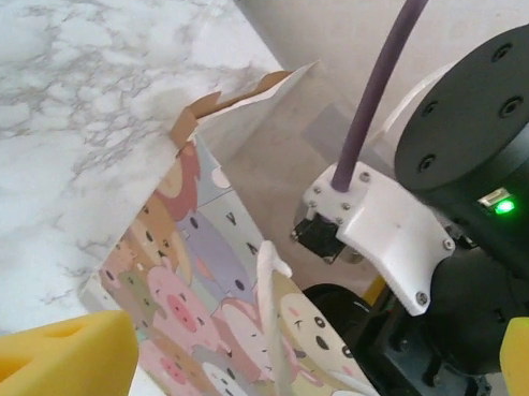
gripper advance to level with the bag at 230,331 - 10.3 centimetres
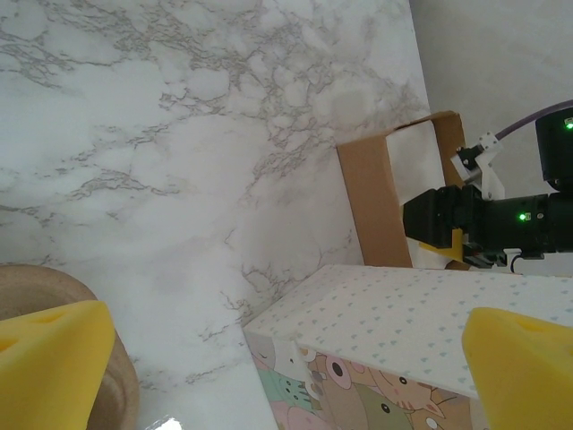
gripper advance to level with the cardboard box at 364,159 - 25.9 centimetres
